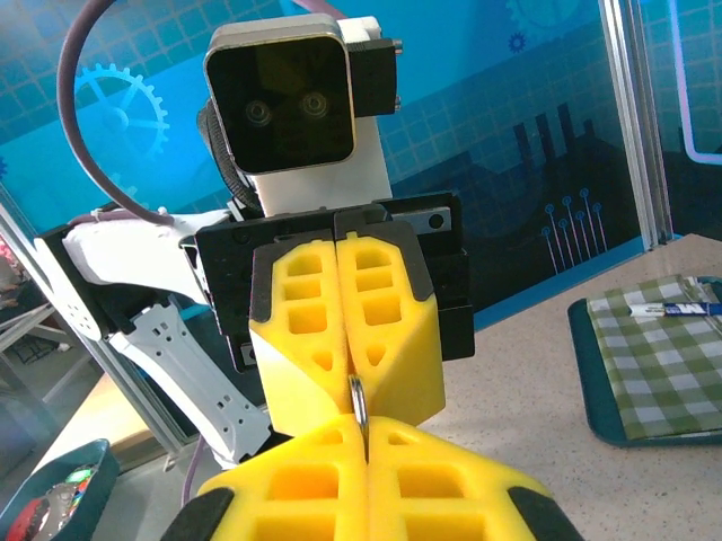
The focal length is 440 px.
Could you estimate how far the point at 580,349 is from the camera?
2.080 ft

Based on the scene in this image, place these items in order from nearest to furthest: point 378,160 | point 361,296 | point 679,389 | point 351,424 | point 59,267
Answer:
1. point 351,424
2. point 361,296
3. point 378,160
4. point 59,267
5. point 679,389

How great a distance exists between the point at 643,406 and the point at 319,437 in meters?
0.558

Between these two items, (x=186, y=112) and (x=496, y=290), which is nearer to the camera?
(x=186, y=112)

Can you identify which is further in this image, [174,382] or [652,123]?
[652,123]

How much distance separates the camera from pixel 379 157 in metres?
0.171

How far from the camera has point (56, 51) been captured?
0.627 meters

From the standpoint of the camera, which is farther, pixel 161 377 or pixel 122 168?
pixel 122 168

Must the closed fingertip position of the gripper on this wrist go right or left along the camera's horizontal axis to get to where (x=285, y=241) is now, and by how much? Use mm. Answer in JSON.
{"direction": "left", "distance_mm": 27}

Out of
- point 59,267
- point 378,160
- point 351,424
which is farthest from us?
point 59,267

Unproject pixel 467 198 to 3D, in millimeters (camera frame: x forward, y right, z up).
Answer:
(799, 190, 138)

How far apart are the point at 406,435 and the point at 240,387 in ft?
2.694

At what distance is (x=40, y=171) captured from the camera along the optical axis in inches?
26.51

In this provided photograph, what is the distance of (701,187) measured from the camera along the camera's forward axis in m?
0.744

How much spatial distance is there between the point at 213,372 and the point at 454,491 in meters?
0.459

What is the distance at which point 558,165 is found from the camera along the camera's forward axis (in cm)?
80.7

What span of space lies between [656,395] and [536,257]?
15.11 inches

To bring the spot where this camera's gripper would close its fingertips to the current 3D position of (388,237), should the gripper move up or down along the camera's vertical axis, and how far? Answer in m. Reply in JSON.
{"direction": "up", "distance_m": 0.047}

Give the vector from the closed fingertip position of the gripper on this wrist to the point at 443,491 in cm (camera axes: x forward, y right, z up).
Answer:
(-2.0, 1.2, -0.2)

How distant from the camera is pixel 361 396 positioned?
9.5 centimetres

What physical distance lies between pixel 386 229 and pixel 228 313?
7.2cm

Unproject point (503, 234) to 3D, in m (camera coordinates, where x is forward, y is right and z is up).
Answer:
(0.833, 0.266, 0.076)

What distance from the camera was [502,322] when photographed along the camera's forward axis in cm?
79.2

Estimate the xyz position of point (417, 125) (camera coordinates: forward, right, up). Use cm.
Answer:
(74.3, 9.3, 25.2)

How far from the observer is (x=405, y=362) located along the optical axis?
10.5cm

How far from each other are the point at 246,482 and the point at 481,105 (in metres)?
0.787

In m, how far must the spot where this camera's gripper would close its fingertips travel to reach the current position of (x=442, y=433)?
0.566
